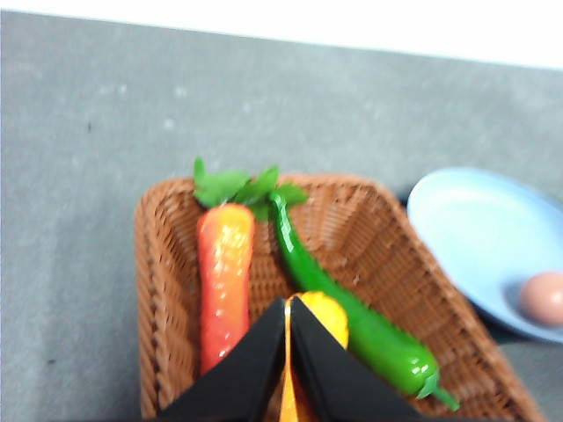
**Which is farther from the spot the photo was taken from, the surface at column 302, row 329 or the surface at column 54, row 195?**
The surface at column 54, row 195

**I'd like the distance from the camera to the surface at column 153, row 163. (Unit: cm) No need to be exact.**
40 cm

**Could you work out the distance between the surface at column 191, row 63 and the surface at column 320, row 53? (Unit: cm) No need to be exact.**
24 cm

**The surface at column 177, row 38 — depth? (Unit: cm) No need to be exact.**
62 cm

